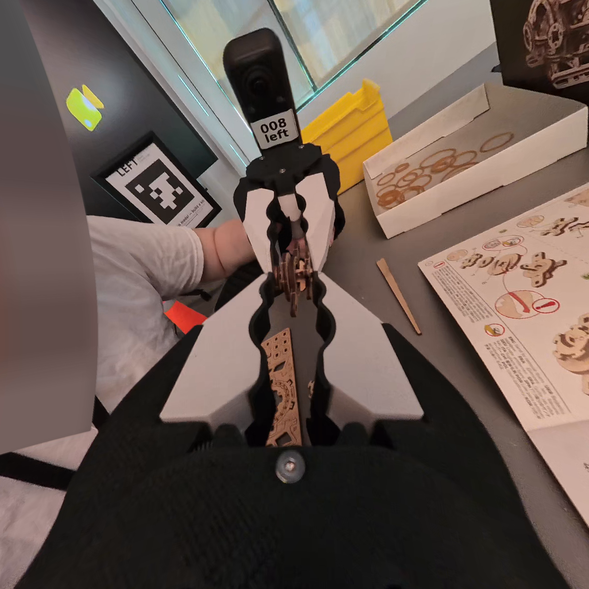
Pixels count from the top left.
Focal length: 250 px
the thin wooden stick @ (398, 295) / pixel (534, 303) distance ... 91mm.
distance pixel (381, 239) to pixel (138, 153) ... 836mm.
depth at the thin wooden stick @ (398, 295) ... 219mm.
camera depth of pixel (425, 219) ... 262mm.
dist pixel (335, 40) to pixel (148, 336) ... 2849mm.
